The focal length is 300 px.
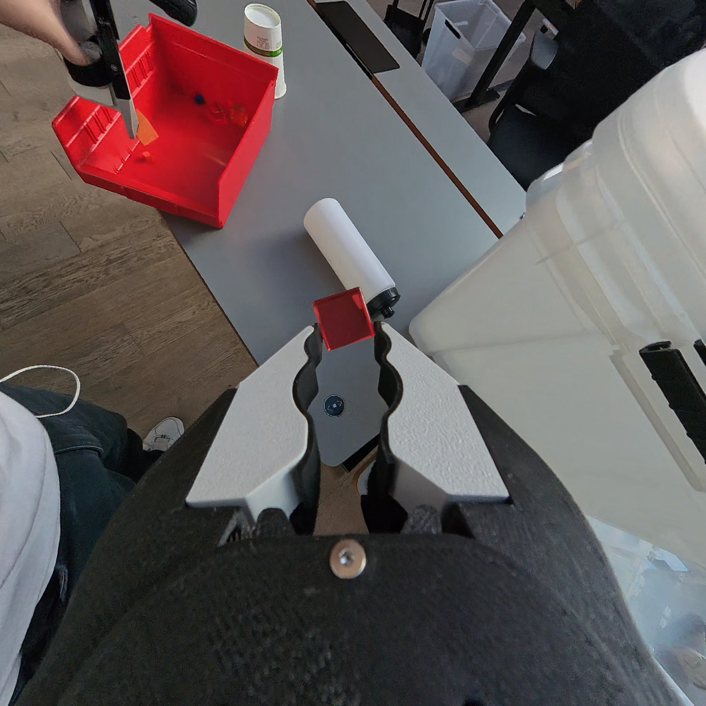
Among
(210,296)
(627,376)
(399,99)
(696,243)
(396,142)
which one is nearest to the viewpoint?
(696,243)

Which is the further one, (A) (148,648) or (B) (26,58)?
(B) (26,58)

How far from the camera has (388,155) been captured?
65.4 cm

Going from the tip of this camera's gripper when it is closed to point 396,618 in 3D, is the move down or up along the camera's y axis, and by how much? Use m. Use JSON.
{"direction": "down", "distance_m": 0.052}

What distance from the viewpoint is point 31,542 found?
0.231m

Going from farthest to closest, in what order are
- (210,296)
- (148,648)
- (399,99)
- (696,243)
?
(210,296) > (399,99) > (696,243) > (148,648)

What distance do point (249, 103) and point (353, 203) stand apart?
0.261 metres

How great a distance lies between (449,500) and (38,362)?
57.28 inches

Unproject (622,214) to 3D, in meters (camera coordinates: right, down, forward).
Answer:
(0.152, -0.078, 0.167)

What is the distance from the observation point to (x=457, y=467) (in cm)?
7.0

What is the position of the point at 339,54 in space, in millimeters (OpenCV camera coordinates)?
(-33, -723, 717)

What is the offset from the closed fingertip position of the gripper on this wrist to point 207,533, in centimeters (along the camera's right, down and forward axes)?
(-2.7, 4.8, -9.6)

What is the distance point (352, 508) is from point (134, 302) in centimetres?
115.7

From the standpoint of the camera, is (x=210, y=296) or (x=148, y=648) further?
(x=210, y=296)

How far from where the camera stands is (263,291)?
1.606 feet

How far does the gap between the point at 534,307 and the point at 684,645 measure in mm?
704

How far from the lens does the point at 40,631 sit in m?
0.237

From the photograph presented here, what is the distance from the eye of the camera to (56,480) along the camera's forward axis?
27.0 cm

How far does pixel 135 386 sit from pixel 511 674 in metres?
1.305

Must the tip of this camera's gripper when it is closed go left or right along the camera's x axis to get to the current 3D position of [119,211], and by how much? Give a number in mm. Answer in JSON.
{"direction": "left", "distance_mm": 976}

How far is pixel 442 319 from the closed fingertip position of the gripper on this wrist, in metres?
0.286

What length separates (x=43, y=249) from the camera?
1126mm

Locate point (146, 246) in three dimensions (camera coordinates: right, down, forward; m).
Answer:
(-0.854, -0.442, 1.225)

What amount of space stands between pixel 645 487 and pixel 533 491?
313 mm

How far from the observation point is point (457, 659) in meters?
0.040

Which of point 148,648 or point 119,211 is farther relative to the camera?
point 119,211

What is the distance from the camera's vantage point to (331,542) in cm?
5.2
